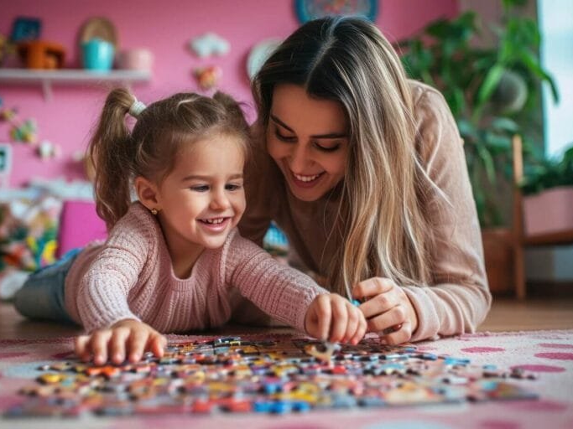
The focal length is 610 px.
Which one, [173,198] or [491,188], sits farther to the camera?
[491,188]

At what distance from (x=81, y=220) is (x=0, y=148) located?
0.92m

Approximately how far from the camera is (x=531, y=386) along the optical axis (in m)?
0.70

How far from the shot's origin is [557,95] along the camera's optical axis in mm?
2689

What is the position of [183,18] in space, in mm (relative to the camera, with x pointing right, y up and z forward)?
(-584, 1109, 3462)

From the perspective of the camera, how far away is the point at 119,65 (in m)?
3.34

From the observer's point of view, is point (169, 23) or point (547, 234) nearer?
point (547, 234)

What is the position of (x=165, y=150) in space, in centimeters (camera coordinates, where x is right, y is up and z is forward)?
(-21, 11, 108)

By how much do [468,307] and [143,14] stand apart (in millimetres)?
2874

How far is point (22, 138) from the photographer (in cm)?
330

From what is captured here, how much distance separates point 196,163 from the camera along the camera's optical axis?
1049 mm

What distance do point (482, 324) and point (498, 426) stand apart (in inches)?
37.9

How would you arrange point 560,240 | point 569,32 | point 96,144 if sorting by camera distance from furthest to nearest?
point 569,32 → point 560,240 → point 96,144

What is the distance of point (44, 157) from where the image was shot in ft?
10.8

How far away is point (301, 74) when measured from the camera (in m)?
1.10

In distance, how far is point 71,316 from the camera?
1416 millimetres

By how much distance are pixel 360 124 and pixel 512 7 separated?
7.55ft

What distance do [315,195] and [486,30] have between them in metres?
2.53

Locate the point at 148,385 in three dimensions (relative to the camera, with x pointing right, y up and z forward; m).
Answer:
(-0.15, -0.19, 0.67)

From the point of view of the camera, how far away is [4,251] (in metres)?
2.69

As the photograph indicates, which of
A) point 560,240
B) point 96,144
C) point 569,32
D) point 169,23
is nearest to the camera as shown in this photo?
point 96,144

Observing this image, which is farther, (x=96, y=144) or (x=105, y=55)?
(x=105, y=55)

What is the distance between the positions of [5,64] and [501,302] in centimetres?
281
